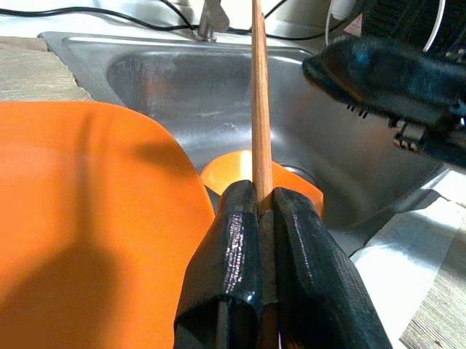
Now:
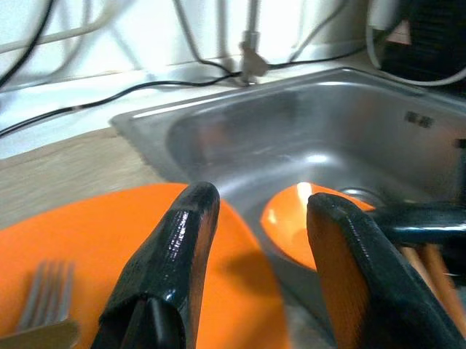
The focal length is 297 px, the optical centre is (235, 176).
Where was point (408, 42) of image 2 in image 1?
[360, 35]
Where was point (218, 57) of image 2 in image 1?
[178, 3]
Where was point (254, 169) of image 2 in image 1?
[198, 131]
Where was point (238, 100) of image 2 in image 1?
[192, 52]
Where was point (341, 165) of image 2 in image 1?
[283, 143]
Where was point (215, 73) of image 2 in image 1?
[171, 20]
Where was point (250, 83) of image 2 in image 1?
[207, 39]
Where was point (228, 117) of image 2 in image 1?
[179, 68]
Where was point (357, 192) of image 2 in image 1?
[294, 170]
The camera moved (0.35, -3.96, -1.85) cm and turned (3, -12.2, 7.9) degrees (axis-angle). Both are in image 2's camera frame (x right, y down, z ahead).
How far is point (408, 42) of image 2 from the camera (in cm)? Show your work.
Same point in image 1: (360, 35)
Lens distortion: small
Without the rotation = (360, 35) rotated by (-3, 12.2, -7.9) degrees = (416, 17)
Shift in y = 17 - 42 = -25 px
Pixels from centre = 17 - 176 = -159 px
Depth = (focal length * move down - pixels from centre * move ahead) / shift = (297 * (-3.96) - (-159) * (-1.85)) / (-25) = (-1176.12 - 294.15) / (-25) = -1470.27 / (-25) = 58.8 cm
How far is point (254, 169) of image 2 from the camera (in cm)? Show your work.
Same point in image 1: (198, 131)
Lens distortion: small
Without the rotation = (198, 131) rotated by (-3, 12.2, -7.9) degrees = (257, 148)
Shift in y = 148 - 169 = -21 px
Pixels from centre = 148 - 176 = -28 px
Depth = (focal length * move down - pixels from centre * move ahead) / shift = (297 * (-3.96) - (-28) * (-1.85)) / (-21) = (-1176.12 - 51.8) / (-21) = -1227.92 / (-21) = 58.5 cm
